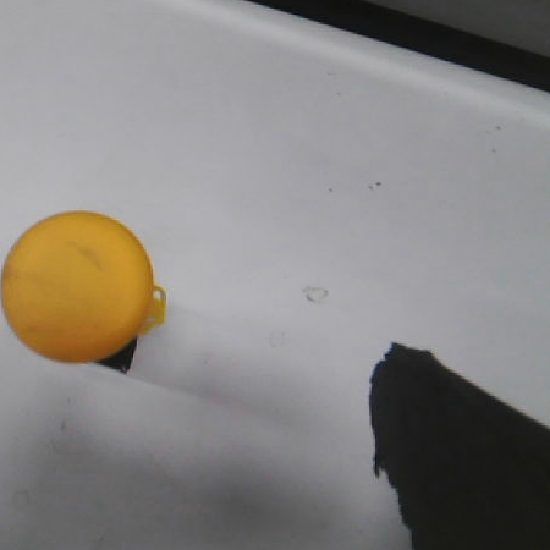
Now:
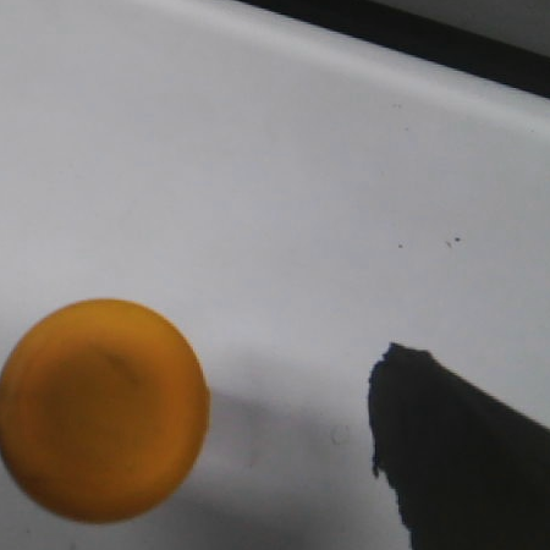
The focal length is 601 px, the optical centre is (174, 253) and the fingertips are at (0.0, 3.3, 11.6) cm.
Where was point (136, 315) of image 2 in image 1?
[100, 221]
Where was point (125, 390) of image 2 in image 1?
[93, 272]
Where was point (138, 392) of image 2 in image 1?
[102, 273]
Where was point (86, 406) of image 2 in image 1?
[65, 282]
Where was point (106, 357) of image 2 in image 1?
[79, 248]
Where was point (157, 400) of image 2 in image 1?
[116, 278]
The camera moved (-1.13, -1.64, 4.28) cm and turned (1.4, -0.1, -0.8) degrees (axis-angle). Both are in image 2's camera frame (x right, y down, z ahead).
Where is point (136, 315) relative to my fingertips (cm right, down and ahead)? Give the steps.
Match in image 1: (100, 221)
Lens distortion: small
Corrected for the turn = (100, 221) rotated by (-1.4, 0.1, 0.8) degrees = (101, 235)
Shift in y = 235 − 315 = -80 px
Pixels from centre = 235 − 253 = -18 px
Depth = (focal length × move down − pixels from centre × move ahead) / shift = (601 × (-1.64) − (-18) × 4.28) / (-80) = (-985.64 − (-77.04)) / (-80) = -908.6 / (-80) = 11.4 cm
Right of the camera = (x − centre x) × depth / focal length = (136 − 174) × 11.4 / 601 = -0.7 cm
Down from the camera = (y − centre y) × depth / focal length = (315 − 253) × 11.4 / 601 = 1.2 cm
Offset = (right, down, depth) − fingertips = (-0.7, 1.2, 11.4) − (0.0, 3.3, 11.6) = (-0.7, -2.1, -0.2) cm
Between the fingers? no
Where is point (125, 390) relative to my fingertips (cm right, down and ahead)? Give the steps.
Match in image 1: (93, 272)
Lens distortion: small
Corrected for the turn = (93, 272) rotated by (-1.4, 0.1, 0.8) degrees = (94, 286)
Shift in y = 286 − 390 = -104 px
Pixels from centre = 286 − 253 = 33 px
Depth = (focal length × move down − pixels from centre × move ahead) / shift = (601 × (-1.64) − 33 × 4.28) / (-104) = (-985.64 − 141.24) / (-104) = -1126.88 / (-104) = 10.8 cm
Right of the camera = (x − centre x) × depth / focal length = (125 − 174) × 10.8 / 601 = -0.9 cm
Down from the camera = (y − centre y) × depth / focal length = (390 − 253) × 10.8 / 601 = 2.5 cm
Offset = (right, down, depth) − fingertips = (-0.9, 2.5, 10.8) − (0.0, 3.3, 11.6) = (-0.9, -0.8, -0.8) cm
Between the fingers? yes
